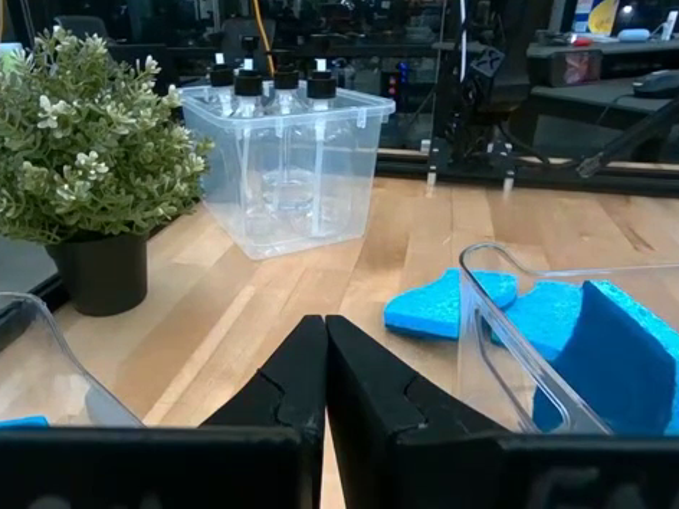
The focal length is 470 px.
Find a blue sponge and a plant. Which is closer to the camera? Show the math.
Blue sponge: pixel (630, 365), depth ≈ 19.7 cm
Plant: pixel (71, 164), depth ≈ 30.5 cm
Compare the depths: 19.7 < 30.5
Answer: blue sponge
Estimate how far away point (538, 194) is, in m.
0.669
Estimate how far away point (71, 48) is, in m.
0.328
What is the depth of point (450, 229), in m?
0.561
